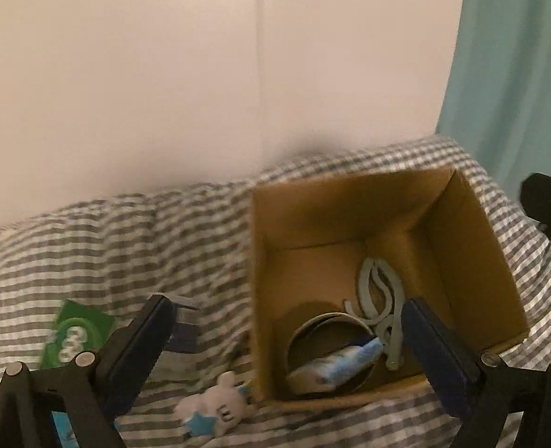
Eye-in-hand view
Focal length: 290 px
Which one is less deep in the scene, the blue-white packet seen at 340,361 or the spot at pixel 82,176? The blue-white packet seen at 340,361.
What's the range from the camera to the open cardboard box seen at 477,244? 22.8 centimetres.
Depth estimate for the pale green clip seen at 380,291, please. 29.2 centimetres.
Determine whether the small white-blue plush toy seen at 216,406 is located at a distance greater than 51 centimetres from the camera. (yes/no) No.
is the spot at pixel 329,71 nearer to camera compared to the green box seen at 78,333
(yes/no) No.
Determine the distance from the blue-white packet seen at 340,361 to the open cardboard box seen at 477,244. 16.9 centimetres.
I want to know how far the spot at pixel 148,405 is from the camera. 23.7 centimetres.
